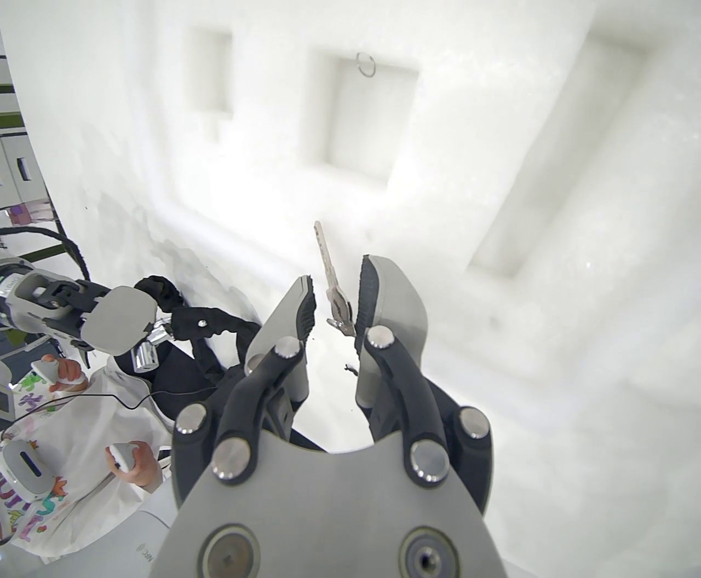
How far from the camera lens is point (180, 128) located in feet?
0.543

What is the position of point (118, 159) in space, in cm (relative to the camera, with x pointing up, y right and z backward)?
(14.0, -25.4, -28.8)

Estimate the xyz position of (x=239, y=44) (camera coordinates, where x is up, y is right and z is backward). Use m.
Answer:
(0.117, -0.050, -0.122)

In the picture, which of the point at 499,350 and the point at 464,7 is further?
the point at 499,350

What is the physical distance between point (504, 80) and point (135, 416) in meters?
1.047

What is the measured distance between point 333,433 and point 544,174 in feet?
1.105

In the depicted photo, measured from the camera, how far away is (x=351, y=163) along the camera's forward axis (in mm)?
123

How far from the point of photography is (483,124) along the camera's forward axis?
0.091 metres

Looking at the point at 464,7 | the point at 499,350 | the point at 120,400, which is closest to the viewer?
the point at 464,7

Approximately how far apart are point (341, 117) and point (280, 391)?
0.114 meters

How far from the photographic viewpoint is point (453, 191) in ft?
0.347

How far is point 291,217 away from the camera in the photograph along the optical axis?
154 mm

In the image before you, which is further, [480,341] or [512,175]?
[480,341]

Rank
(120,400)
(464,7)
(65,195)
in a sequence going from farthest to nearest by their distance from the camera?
(120,400) > (65,195) > (464,7)

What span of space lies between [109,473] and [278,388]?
98.9cm

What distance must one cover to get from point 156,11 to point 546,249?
9.12 inches

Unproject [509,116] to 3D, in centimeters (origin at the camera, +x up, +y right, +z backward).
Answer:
(5.7, 5.9, -8.6)

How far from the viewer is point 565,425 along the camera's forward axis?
0.521 ft

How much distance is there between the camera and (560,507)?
19.2 centimetres

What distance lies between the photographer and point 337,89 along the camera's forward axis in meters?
0.111

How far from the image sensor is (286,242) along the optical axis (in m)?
0.165

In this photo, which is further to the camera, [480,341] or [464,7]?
[480,341]

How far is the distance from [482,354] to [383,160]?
10.6 centimetres
